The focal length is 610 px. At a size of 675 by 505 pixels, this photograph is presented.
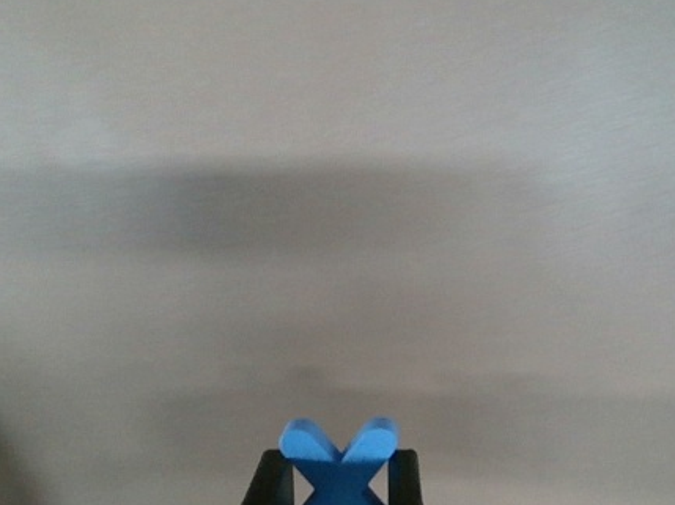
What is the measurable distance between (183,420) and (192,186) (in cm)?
8.6

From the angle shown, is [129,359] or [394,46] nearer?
[394,46]

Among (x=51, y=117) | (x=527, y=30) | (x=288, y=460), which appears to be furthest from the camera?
(x=51, y=117)

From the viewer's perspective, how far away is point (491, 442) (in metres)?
0.209

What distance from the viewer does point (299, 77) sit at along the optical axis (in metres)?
0.204

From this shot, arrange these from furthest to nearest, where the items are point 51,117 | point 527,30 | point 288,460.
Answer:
point 51,117 → point 527,30 → point 288,460

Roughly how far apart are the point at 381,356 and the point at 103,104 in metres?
0.131

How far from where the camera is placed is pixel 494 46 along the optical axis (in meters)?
0.192

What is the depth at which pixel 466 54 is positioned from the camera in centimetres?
19.4

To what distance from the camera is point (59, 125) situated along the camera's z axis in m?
0.221

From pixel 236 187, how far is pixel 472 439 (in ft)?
0.394

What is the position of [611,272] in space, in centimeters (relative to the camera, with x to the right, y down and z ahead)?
(9.0, 0.7, 19.5)

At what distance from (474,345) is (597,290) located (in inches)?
1.76

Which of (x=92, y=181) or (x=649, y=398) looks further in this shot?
(x=92, y=181)

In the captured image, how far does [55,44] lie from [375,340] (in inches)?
5.94

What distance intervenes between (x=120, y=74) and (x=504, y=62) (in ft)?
0.426

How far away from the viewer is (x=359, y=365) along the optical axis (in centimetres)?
21.3

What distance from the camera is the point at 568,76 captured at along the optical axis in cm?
18.9

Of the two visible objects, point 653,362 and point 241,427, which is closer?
point 653,362

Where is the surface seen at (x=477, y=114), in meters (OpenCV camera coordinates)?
(0.046, -0.045, 0.196)

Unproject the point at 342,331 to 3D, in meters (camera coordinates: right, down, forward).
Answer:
(0.002, 0.027, 0.213)

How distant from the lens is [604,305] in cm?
19.6

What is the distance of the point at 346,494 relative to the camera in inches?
5.84
